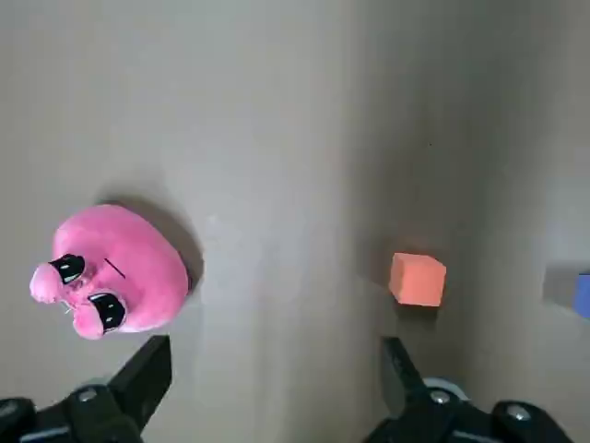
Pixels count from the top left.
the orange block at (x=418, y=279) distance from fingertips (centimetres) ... 39.4
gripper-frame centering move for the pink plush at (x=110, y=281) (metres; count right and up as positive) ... -0.223, -0.050
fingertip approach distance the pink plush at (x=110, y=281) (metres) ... 0.268
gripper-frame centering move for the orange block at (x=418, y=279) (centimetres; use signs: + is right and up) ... 17.4, -6.8
